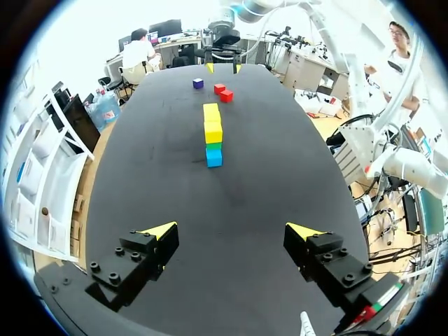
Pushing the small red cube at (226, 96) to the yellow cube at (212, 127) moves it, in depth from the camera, closer
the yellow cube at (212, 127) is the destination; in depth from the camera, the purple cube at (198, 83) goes closer
